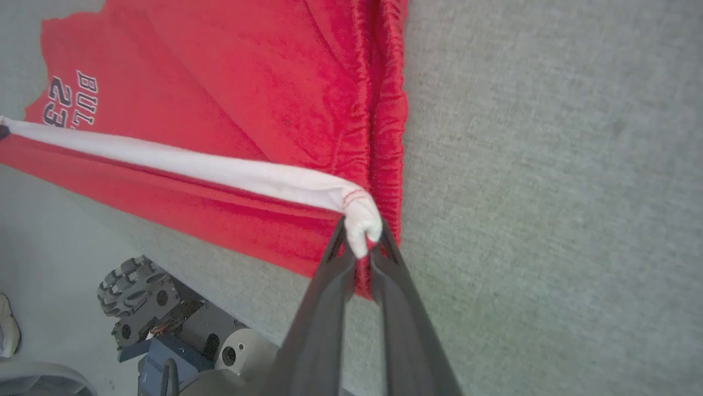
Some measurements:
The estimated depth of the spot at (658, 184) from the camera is 8.0 cm.
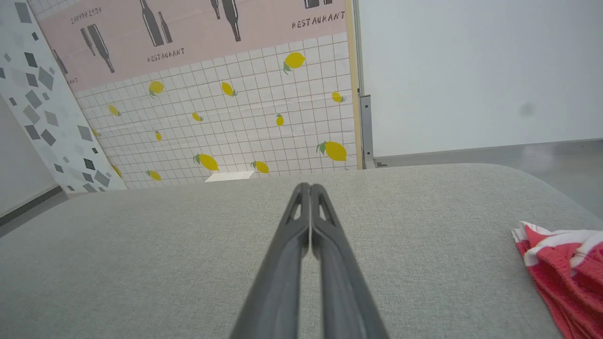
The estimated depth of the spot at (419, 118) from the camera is 90.8 cm.
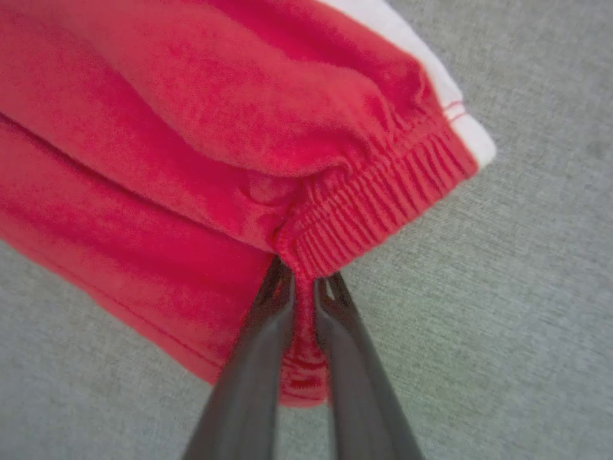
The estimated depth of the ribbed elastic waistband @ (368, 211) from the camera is 9.6 cm.
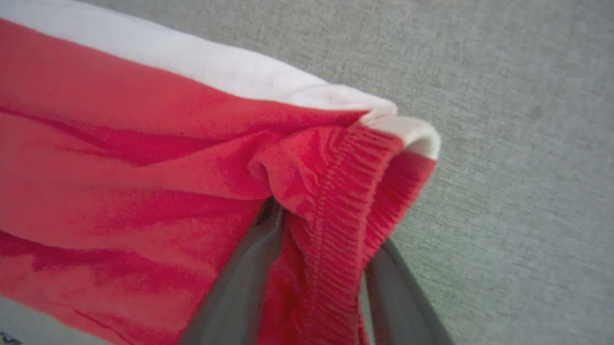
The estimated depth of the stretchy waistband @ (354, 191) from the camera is 7.2 cm.
